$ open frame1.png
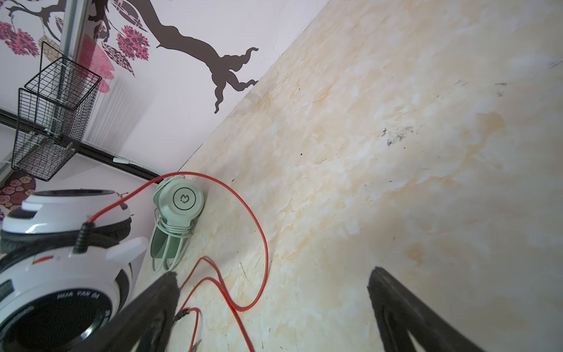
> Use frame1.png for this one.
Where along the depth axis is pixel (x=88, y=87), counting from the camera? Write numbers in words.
Sixty-three centimetres
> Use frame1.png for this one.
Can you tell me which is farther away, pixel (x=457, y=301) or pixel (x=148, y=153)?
Pixel (x=148, y=153)
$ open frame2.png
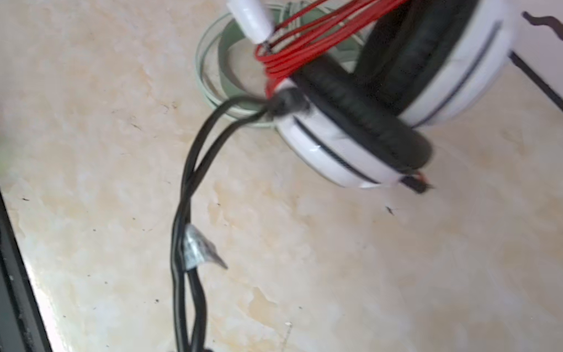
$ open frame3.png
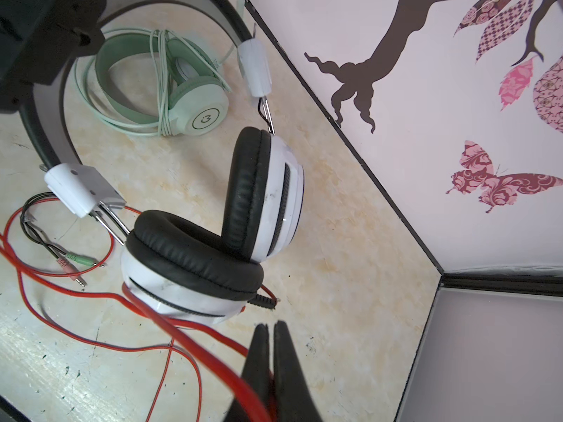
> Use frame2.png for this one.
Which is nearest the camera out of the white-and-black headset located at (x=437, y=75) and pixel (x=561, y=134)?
The white-and-black headset located at (x=437, y=75)
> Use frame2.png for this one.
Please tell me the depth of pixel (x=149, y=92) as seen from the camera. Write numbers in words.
Forty-eight centimetres
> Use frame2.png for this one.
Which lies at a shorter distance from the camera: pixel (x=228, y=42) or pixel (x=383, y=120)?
Pixel (x=383, y=120)
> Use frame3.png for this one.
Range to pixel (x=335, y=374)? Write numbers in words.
Forty-nine centimetres
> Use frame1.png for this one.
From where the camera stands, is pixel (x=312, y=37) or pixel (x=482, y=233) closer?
Pixel (x=482, y=233)
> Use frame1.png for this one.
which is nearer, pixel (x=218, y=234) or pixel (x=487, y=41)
Pixel (x=487, y=41)
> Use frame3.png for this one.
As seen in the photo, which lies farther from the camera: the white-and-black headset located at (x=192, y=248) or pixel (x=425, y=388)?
Pixel (x=425, y=388)
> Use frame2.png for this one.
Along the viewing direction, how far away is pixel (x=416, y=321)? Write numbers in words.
Forty-six centimetres
